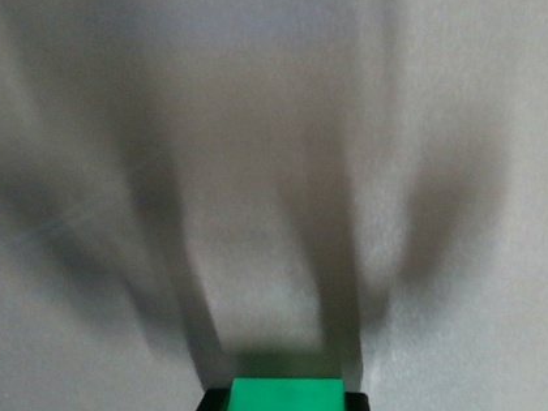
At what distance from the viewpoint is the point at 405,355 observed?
0.14 m

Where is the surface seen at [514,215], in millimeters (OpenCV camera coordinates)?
(60, 3, 122)

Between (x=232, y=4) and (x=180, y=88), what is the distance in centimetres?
2.2

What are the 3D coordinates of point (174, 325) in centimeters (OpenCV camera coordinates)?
(-2.9, 3.6, 14.9)

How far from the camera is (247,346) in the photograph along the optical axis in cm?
15.0

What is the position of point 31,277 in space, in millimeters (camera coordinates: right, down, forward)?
(-69, 21, 150)

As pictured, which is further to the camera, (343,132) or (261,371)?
(261,371)

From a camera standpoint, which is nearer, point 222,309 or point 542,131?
point 542,131

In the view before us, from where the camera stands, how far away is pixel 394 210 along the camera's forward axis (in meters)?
0.12

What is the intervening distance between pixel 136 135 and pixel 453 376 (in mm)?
112

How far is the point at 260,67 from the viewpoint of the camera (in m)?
0.12

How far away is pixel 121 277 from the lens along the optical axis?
5.66 inches

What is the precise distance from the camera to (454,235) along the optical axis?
0.13 meters

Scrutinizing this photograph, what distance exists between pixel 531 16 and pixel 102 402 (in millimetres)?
163

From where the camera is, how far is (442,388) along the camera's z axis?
0.480ft

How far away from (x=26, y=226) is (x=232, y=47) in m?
0.08

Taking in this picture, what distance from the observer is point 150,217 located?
0.446 ft

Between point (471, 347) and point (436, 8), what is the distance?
0.299ft

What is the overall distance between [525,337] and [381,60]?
87mm

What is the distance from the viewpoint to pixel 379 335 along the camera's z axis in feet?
0.47
